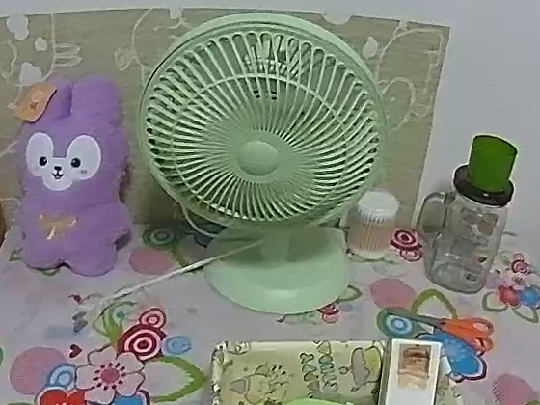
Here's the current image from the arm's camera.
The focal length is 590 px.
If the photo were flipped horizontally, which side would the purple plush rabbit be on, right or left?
Right.
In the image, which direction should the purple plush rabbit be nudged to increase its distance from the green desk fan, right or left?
Left.
